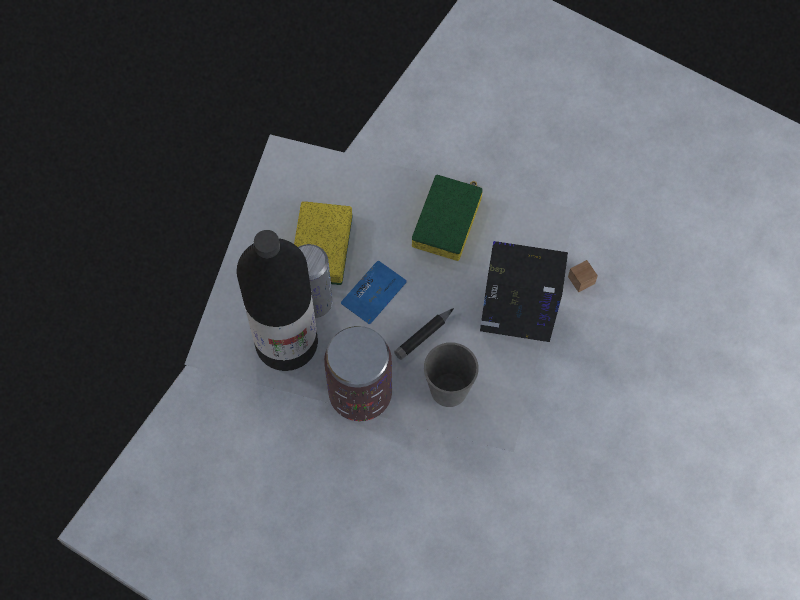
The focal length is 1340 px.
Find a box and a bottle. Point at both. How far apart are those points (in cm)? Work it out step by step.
Box: pixel (523, 291), depth ≈ 173.9 cm
Bottle: pixel (278, 301), depth ≈ 164.6 cm
Difference in the image plane ≈ 30.9 cm
Depth difference = 173.9 − 164.6 = 9.3 cm
Straight-line distance = √(difference in the image plane² + depth difference²) = √(30.9² + 9.3²) = 32.3 cm
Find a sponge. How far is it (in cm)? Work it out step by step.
Location: (326, 233)
Opposite edges: (295, 238), (347, 246)
Apparent size = √((347 − 295)² + (246 − 238)²) = 53 px
Actual size ≈ 7.4 cm
Depth = focal length × actual size / apparent size = 1340 × 7.4 / 53 = 187.1 cm
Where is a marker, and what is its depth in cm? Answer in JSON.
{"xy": [422, 335], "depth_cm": 186.2}
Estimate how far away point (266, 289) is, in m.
1.634
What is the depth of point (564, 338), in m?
1.878
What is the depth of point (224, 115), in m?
2.783
